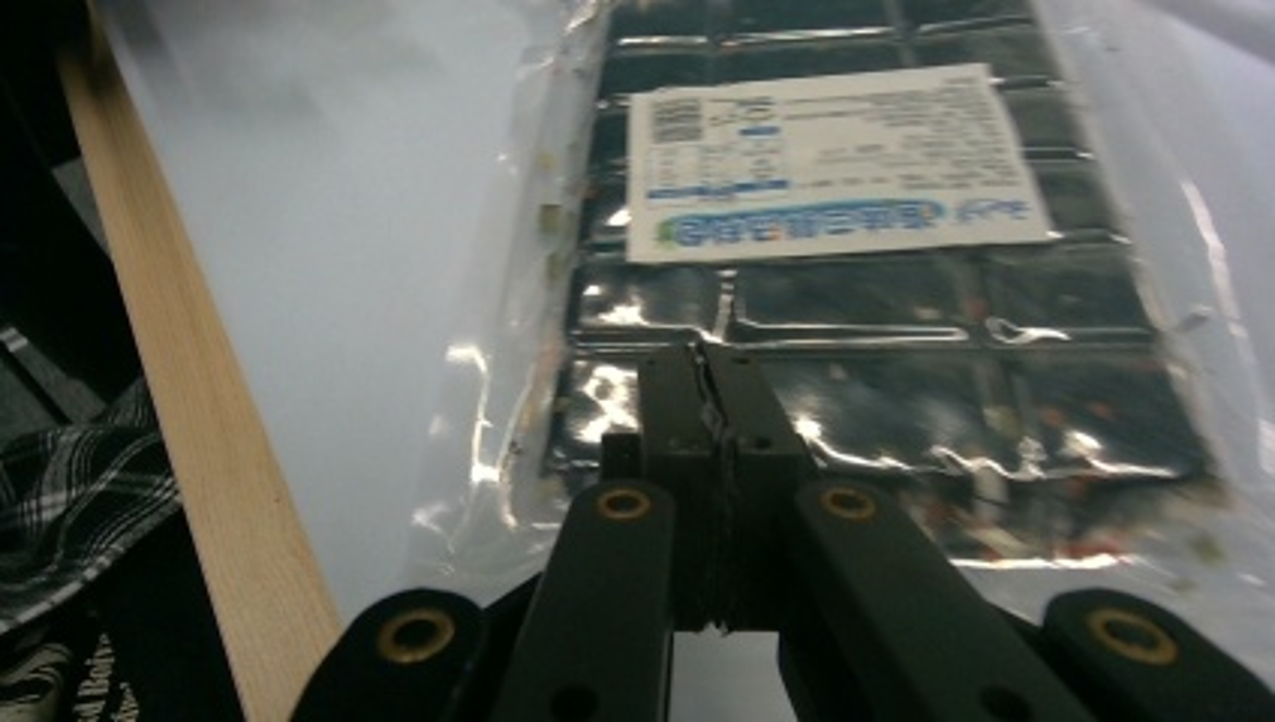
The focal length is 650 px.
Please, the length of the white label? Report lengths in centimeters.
9.4 cm
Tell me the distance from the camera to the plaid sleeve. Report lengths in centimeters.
25.6 cm
